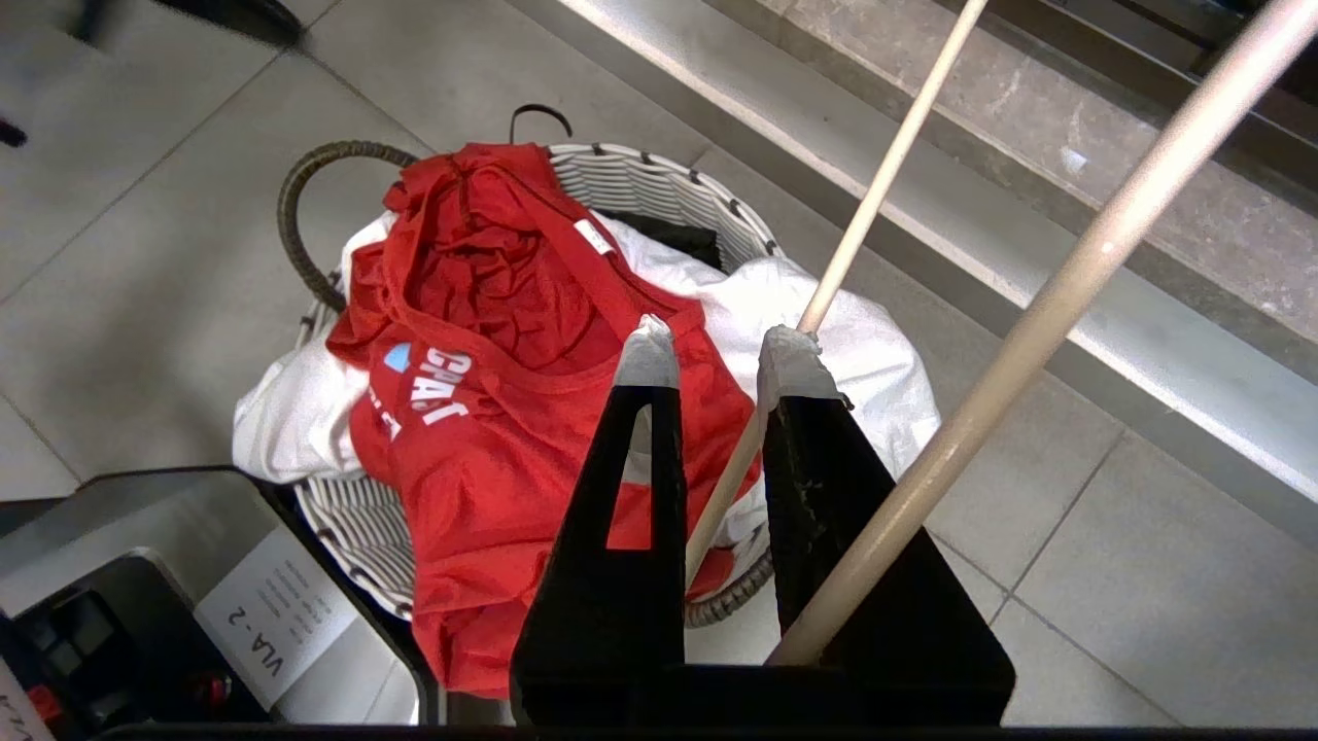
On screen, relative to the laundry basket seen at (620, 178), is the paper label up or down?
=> down
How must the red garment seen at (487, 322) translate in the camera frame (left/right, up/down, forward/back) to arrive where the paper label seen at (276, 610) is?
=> left by 187 mm, down by 213 mm and forward by 94 mm
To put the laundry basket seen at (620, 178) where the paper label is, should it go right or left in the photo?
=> left
